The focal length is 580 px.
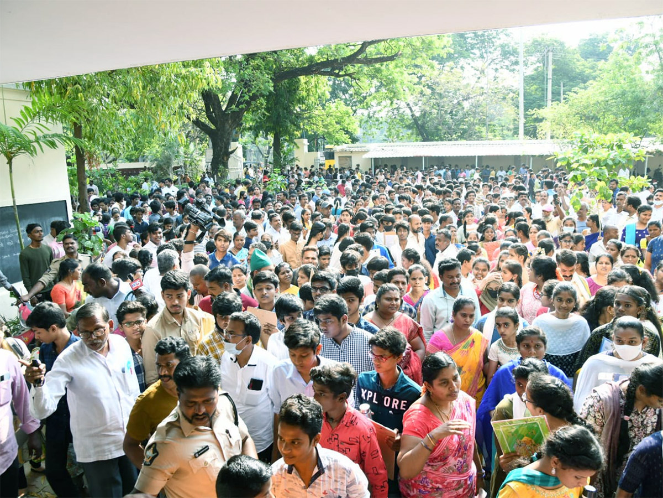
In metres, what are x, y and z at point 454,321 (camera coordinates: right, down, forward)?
(0.96, 0.56, 4.56)

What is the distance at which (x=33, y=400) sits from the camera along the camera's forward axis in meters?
3.54

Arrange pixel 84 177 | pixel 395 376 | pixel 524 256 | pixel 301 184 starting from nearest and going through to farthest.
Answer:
1. pixel 395 376
2. pixel 524 256
3. pixel 84 177
4. pixel 301 184

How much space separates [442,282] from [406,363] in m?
1.41

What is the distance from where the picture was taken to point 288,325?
4.23 m

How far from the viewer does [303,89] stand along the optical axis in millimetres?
25469

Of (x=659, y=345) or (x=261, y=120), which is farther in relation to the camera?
(x=261, y=120)

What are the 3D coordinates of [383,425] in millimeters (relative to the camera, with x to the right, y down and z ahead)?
(303, 1036, 3430)

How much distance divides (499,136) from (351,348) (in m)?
41.3

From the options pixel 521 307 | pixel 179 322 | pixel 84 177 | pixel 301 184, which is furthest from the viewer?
pixel 301 184

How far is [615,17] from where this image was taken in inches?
117

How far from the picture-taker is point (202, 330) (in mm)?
4570

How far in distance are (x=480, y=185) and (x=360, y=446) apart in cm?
1526

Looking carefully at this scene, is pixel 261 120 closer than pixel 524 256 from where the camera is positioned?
No

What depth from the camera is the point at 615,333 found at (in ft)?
12.4

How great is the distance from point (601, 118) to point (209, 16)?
26.0m

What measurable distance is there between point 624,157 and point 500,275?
6224 millimetres

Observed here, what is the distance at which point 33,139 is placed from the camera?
8.78m

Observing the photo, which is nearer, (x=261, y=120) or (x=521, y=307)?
(x=521, y=307)

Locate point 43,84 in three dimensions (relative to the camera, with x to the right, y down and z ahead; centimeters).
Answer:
(-422, -241, 858)

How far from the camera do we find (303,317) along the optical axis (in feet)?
16.1

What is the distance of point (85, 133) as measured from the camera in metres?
9.62

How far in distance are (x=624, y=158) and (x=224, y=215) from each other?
24.2 feet
